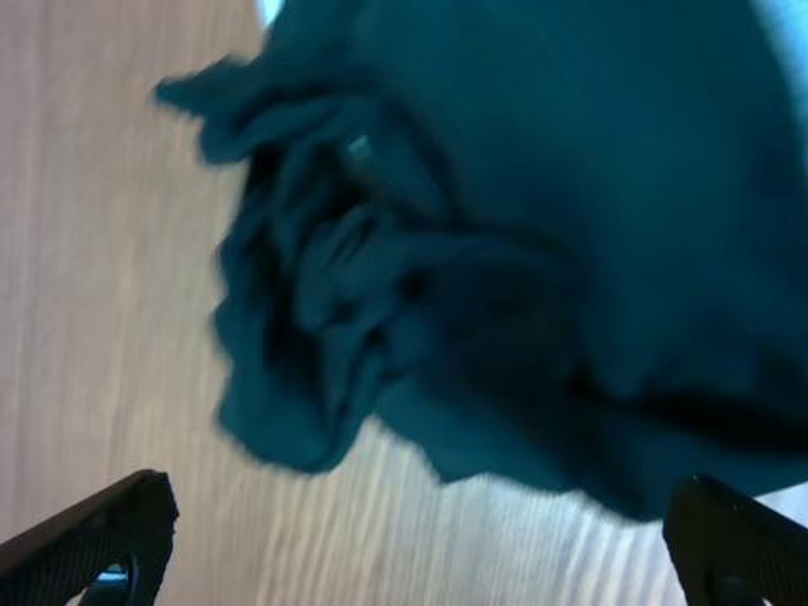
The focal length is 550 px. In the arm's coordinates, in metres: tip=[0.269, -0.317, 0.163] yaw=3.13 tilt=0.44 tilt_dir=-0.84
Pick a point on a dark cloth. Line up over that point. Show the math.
Dark cloth: at (522, 255)
Where the gripper would land: (500, 383)
Error right in the picture ≈ 0.008 m
Error up in the picture ≈ 0.042 m
Picture right, in the arm's axes = (cos(yaw), sin(yaw)) = (cos(3.13), sin(3.13)) = (-1.000, 0.012)
Picture up, in the arm's axes = (-sin(yaw), cos(yaw)) = (-0.012, -1.000)
Move = error right × picture right + error up × picture up = 0.008 × (-1.000, 0.012) + 0.042 × (-0.012, -1.000) = (-0.009, -0.042) m
New position = tip + move = (0.269, -0.317) + (-0.009, -0.042) = (0.260, -0.359) m
Length of the move = √((-0.009)² + (-0.042)²) = 0.043 m
Lined up before the move (within 0.02 m)? 0.043 ≥ 0.02, so no
